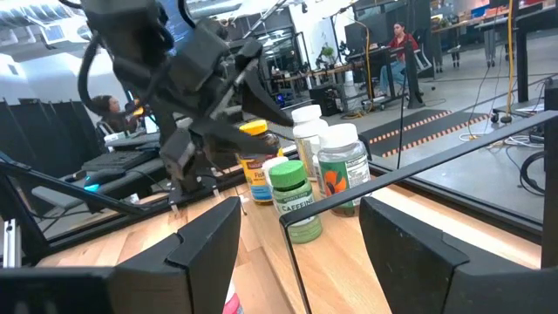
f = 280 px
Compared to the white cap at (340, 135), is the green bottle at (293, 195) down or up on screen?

down

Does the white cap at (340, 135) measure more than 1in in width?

yep

